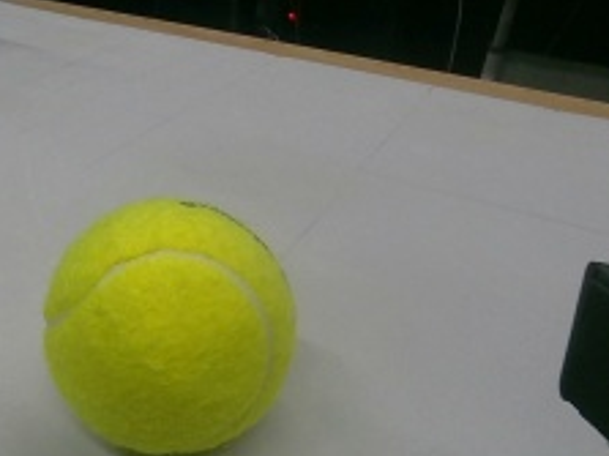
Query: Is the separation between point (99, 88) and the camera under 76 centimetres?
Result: Yes.
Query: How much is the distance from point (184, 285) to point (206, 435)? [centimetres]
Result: Approx. 3.7 centimetres.
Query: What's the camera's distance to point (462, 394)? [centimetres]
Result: Approx. 19.1 centimetres.
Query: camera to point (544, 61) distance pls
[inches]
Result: Approx. 61.0 inches.
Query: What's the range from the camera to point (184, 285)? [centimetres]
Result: Approx. 12.6 centimetres.
